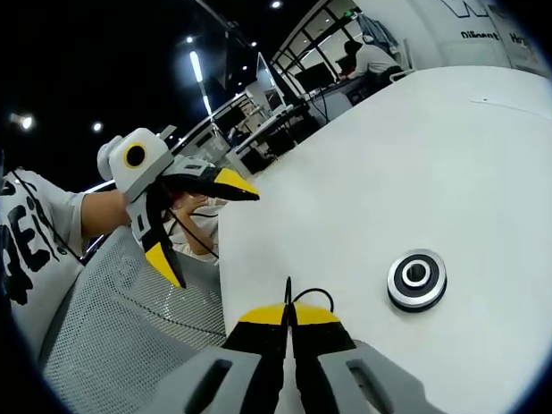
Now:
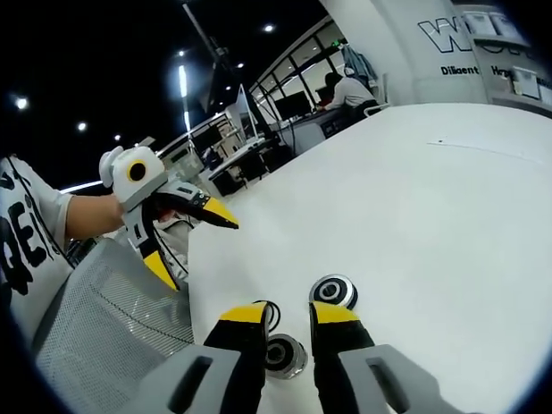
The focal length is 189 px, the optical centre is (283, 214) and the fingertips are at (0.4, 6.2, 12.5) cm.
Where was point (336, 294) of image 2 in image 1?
[425, 279]
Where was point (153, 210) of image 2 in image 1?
[163, 197]
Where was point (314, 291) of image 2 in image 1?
[395, 272]
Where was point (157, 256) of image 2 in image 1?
[159, 248]
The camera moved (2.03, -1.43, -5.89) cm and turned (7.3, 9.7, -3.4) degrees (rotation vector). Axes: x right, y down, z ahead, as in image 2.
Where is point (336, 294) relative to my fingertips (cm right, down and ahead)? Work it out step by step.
Match in image 1: (425, 279)
Lens distortion: too large to triangulate
Estimated depth ≈ 14.8 cm
Right of the camera ≈ 4.5 cm
Down from the camera ≈ 6.9 cm
From the fingertips = (right, down, depth) - fingertips = (4.5, 6.9, 14.8) - (0.4, 6.2, 12.5) = (4.1, 0.7, 2.3) cm
Between the fingers? no
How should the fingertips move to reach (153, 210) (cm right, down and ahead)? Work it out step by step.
Match in image 1: (163, 197)
Lens distortion: too large to triangulate
Estimated depth ≈ 22.2 cm
Right of the camera ≈ -18.5 cm
Down from the camera ≈ -0.5 cm
From the fingertips = (right, down, depth) - fingertips = (-18.5, -0.5, 22.2) - (0.4, 6.2, 12.5) = (-18.9, -6.7, 9.7) cm
Between the fingers? no
